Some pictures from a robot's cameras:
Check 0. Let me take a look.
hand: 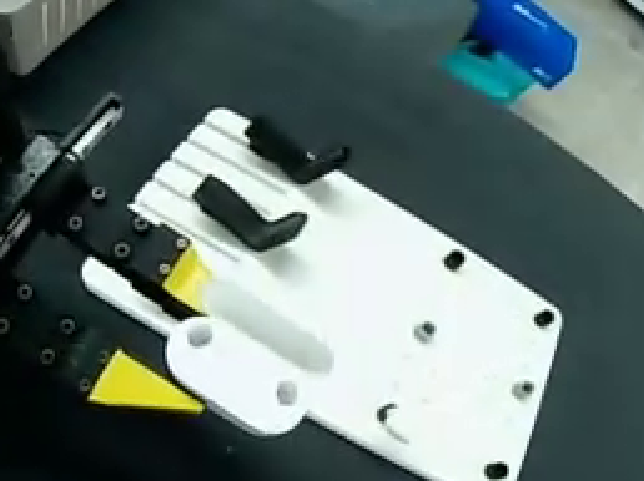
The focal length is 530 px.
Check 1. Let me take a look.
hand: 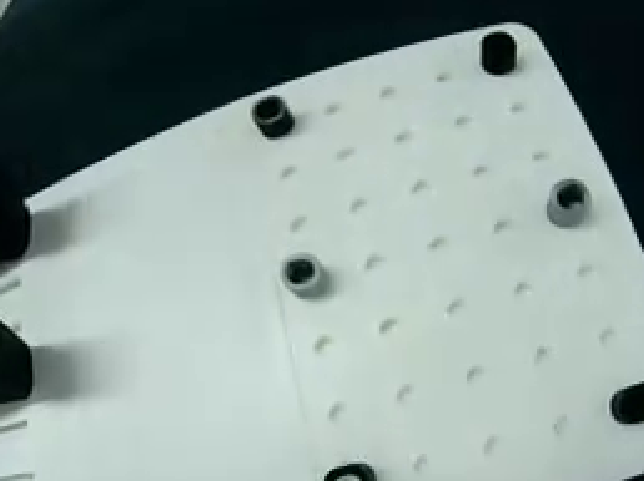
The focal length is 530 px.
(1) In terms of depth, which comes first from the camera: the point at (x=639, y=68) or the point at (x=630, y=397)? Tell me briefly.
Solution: Going with the point at (x=630, y=397).
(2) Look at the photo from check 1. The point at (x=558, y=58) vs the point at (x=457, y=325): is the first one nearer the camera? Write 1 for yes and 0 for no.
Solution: 0
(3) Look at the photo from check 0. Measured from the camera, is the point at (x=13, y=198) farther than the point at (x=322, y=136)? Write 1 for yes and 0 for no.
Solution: 0
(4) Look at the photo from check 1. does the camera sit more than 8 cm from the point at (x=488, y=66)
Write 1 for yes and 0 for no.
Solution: 1
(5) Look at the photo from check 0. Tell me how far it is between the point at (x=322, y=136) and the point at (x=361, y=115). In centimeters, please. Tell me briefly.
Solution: Looks like 4.2 cm.
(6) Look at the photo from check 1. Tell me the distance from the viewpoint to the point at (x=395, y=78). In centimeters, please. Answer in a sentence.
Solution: The depth is 17.9 cm.
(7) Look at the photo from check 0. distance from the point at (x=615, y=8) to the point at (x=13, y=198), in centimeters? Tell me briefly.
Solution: ~331.5 cm
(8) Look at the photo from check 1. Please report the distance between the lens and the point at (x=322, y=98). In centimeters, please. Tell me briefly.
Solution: 18.4 cm, roughly.
